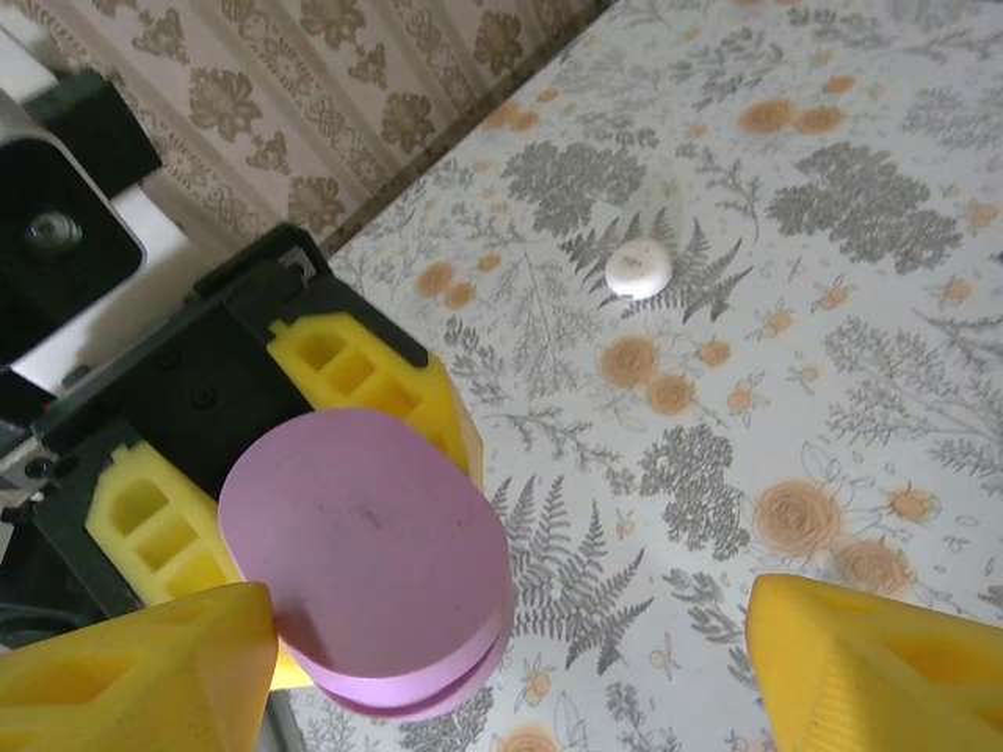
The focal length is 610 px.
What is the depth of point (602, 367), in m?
0.43
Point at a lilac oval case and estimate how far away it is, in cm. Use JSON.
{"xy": [378, 549], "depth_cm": 10.2}
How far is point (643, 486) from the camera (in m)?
0.37
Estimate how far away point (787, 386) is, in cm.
36.4
